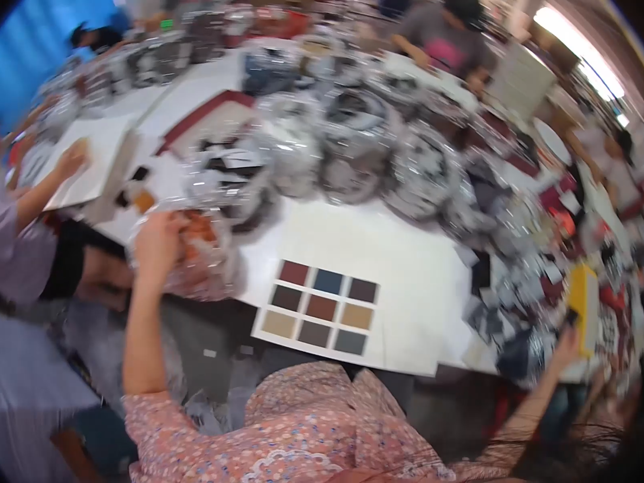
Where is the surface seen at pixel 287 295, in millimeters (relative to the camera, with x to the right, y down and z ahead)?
(-75, 119, 534)

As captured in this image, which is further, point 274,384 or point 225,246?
point 274,384

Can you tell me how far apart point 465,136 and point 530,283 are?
0.481 meters

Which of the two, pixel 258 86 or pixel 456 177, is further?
pixel 258 86

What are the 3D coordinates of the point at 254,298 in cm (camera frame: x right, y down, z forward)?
(-14.8, 12.4, 52.3)

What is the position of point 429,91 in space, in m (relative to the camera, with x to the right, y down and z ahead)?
(0.365, -0.505, 0.667)

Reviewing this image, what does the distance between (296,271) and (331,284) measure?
0.272ft

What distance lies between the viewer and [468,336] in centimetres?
51.1

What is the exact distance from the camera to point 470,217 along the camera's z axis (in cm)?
51.5

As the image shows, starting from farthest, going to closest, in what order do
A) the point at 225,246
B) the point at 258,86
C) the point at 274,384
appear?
the point at 258,86 → the point at 274,384 → the point at 225,246

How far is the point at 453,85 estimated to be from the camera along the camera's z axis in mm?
814

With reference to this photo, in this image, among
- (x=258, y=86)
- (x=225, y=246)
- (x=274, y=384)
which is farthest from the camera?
(x=258, y=86)

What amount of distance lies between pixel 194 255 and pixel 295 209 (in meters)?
0.299

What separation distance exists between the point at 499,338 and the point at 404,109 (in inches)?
28.04

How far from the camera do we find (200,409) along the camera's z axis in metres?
0.932

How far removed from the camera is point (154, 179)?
63.2 cm

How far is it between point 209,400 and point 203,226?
1.069 m

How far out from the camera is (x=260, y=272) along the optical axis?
54.7cm

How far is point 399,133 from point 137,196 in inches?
29.44

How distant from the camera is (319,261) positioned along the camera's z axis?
0.566 meters

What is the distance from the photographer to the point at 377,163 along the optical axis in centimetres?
53.9

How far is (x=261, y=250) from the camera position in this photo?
22.33 inches
